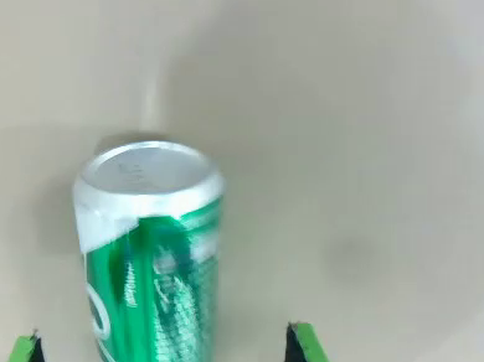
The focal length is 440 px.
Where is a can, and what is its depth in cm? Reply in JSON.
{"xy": [149, 195], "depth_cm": 13.8}
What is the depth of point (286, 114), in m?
0.168
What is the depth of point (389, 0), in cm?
14.2
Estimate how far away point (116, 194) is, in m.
0.139
